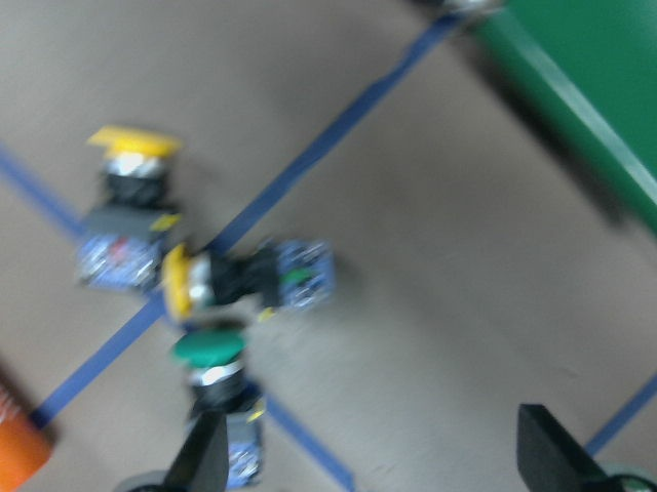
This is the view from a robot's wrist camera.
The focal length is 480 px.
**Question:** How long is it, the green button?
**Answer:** about 3.9 cm

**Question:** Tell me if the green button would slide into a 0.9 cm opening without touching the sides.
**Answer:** no

